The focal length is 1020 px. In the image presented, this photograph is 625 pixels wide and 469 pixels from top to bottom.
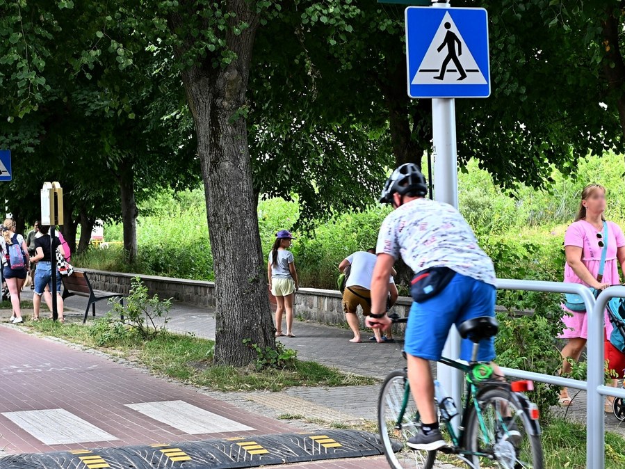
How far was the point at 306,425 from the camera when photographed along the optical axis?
795 centimetres

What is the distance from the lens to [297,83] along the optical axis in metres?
15.2

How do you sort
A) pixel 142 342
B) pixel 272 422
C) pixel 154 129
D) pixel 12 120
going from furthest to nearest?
pixel 154 129, pixel 142 342, pixel 12 120, pixel 272 422

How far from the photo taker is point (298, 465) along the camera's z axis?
6493 mm

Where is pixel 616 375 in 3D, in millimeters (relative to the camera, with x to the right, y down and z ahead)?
(2025, 938, 6750)

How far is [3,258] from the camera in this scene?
17.7 meters

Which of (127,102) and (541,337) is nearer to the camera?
(541,337)

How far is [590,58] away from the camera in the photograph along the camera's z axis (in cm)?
1363

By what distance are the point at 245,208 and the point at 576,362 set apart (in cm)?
484

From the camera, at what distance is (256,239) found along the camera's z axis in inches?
427

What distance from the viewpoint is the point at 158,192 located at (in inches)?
1434

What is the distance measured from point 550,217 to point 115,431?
26.3m

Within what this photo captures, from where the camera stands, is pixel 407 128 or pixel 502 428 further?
pixel 407 128

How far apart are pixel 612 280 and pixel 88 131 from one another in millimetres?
14802

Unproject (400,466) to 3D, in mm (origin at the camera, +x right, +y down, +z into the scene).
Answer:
(522, 1371, 5999)

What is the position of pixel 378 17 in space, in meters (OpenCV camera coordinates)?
(0.80, -2.63, 12.30)

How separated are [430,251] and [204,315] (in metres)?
13.6

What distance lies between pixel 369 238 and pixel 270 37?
7.07 meters

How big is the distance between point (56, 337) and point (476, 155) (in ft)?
24.1

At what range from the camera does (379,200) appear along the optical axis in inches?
221

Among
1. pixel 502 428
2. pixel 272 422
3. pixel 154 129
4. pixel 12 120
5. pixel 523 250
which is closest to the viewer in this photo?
pixel 502 428

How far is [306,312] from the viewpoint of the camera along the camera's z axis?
1717 cm
